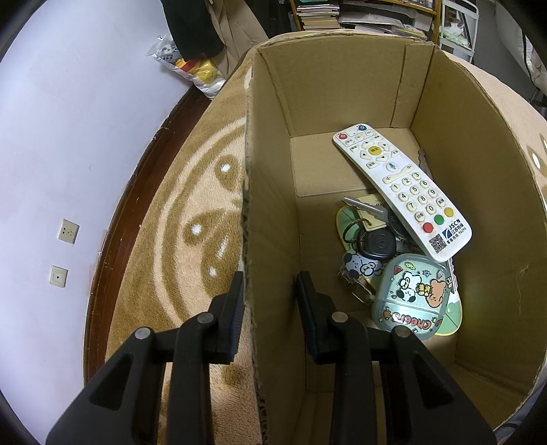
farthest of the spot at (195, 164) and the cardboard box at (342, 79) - the spot at (195, 164)
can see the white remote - yes
